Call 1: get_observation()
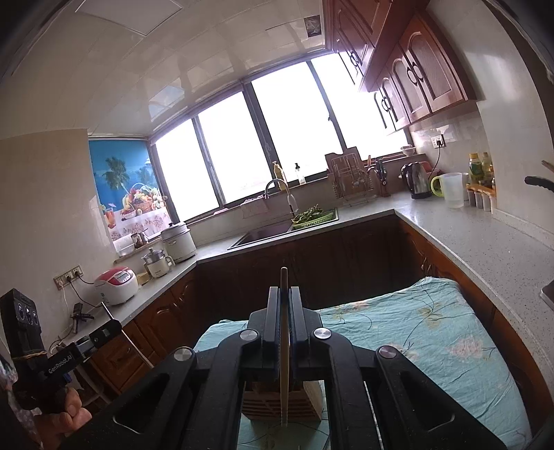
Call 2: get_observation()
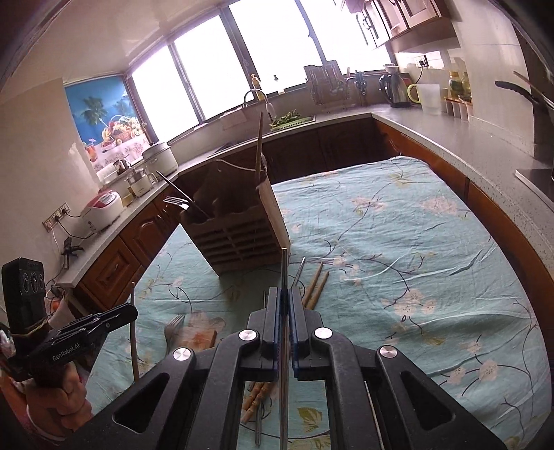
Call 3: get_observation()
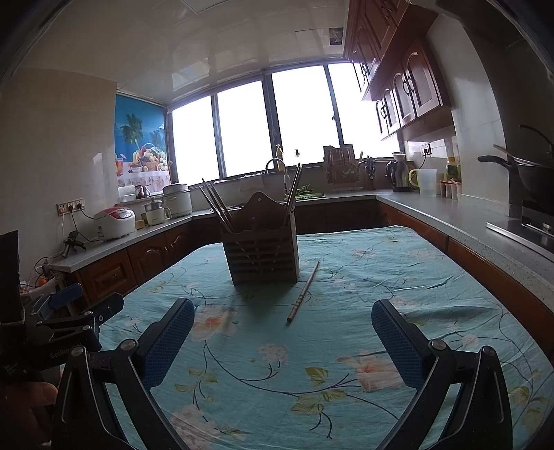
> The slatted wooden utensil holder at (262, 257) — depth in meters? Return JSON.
{"value_m": 0.43}
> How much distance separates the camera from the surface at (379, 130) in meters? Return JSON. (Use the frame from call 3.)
{"value_m": 1.71}
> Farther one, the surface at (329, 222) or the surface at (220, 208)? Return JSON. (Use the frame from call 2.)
{"value": "surface at (329, 222)"}
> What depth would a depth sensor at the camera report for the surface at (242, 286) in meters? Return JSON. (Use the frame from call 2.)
{"value_m": 0.35}
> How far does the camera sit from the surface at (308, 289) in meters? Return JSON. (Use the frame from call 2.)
{"value_m": 0.29}
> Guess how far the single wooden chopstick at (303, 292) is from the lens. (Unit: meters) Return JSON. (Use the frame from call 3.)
{"value_m": 0.37}
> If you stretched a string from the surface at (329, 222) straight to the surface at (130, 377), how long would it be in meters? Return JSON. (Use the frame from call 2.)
{"value_m": 0.48}
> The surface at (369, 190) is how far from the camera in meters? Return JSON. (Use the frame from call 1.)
{"value_m": 1.47}
